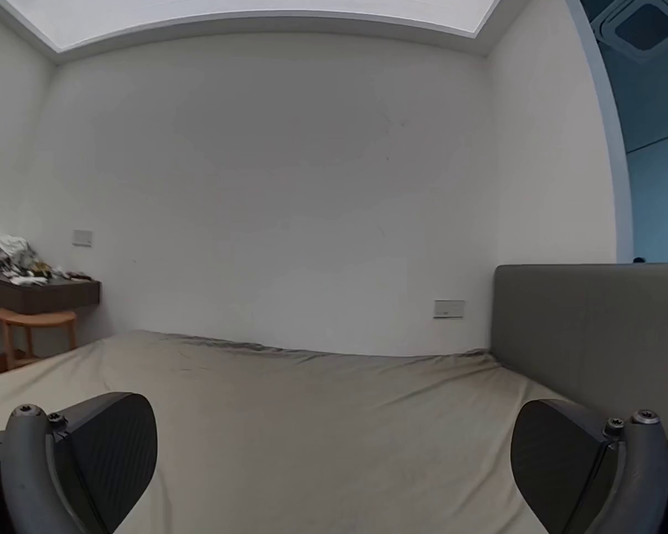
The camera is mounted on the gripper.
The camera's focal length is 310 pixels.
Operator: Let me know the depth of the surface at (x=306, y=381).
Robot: 1.19 m
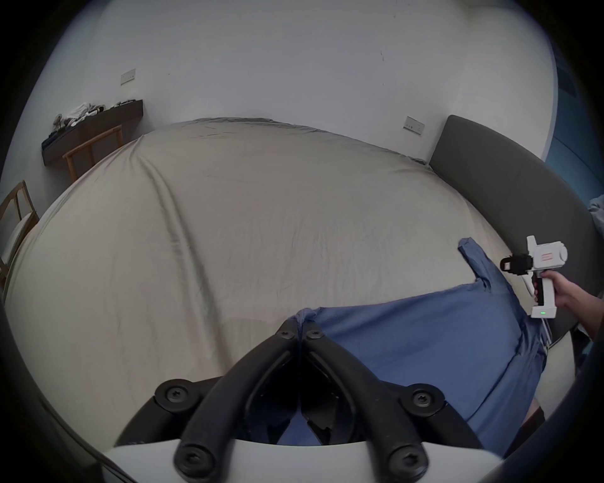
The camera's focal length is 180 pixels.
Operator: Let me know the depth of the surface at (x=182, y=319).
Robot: 0.14 m
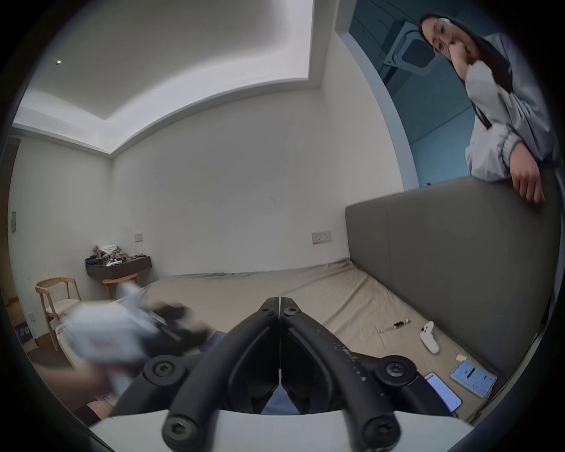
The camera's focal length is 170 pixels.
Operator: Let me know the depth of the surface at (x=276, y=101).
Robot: 1.47 m
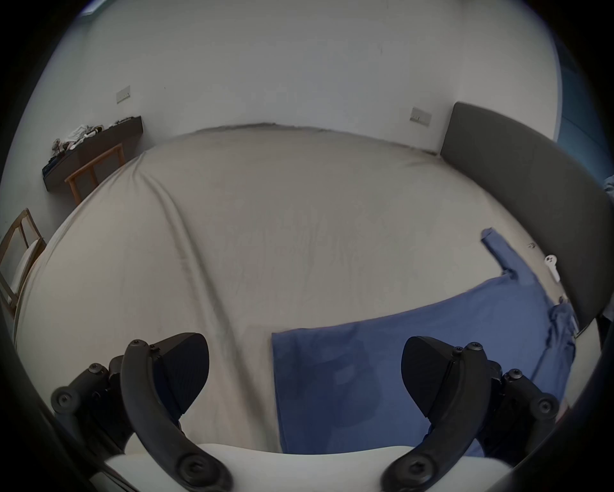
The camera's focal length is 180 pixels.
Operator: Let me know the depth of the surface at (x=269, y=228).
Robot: 0.26 m
